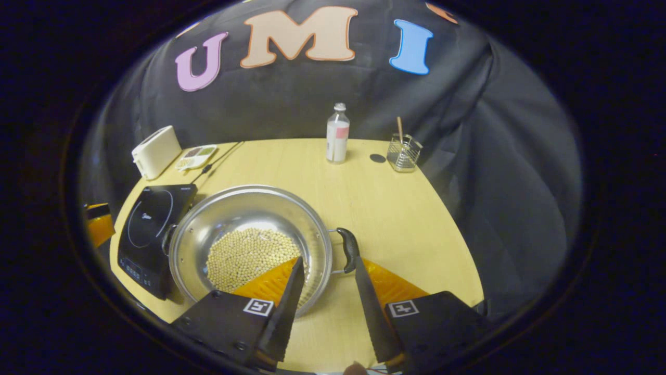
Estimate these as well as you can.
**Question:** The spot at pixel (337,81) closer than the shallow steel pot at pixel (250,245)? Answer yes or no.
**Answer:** No

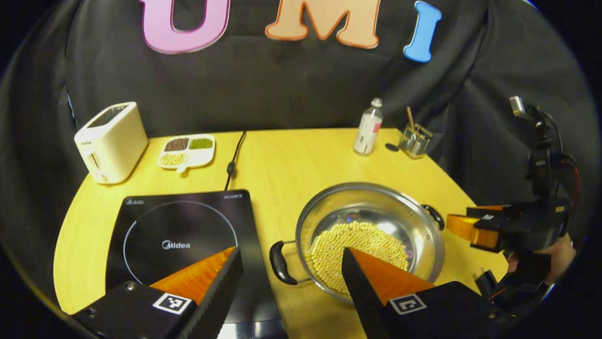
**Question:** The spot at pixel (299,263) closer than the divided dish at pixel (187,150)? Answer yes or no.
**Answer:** Yes

